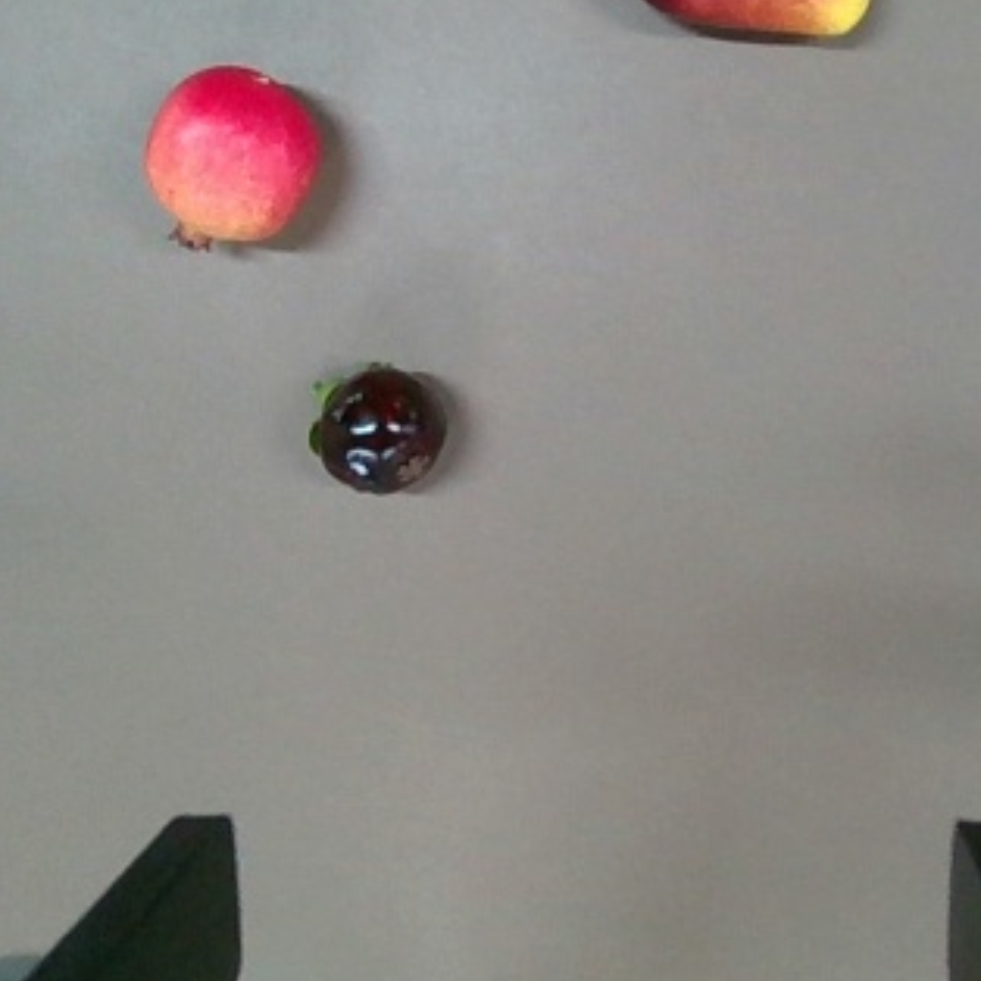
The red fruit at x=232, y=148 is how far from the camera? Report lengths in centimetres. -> 53.2
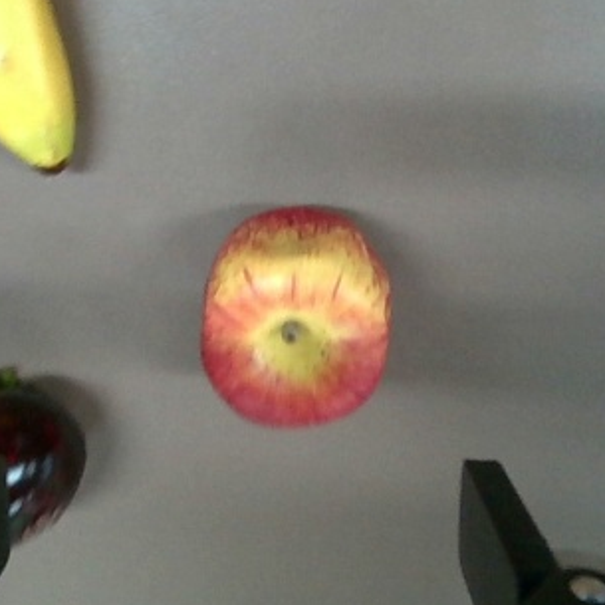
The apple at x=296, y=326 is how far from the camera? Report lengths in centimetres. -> 24.9
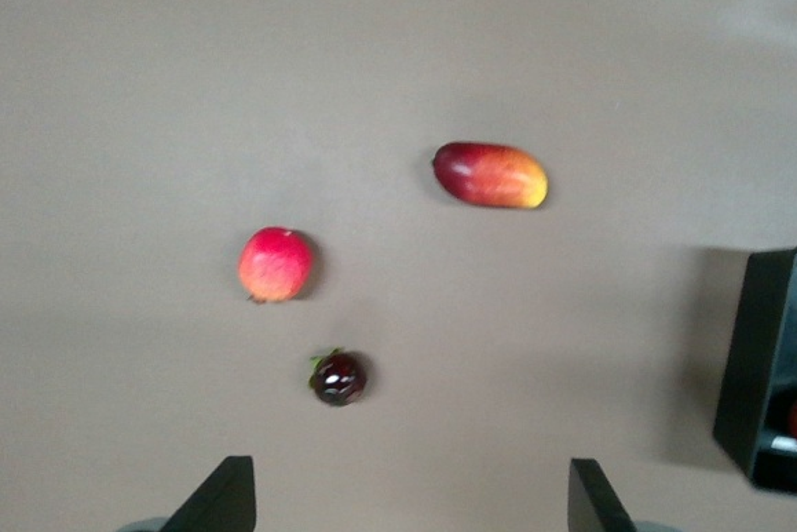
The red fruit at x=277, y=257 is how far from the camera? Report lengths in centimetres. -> 55.4
